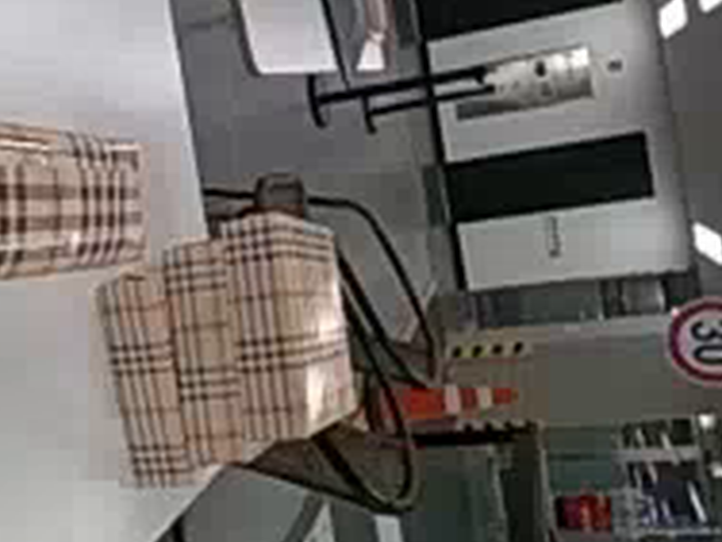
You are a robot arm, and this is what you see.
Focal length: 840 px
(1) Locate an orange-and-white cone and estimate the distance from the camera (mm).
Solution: [481, 397], 4725 mm
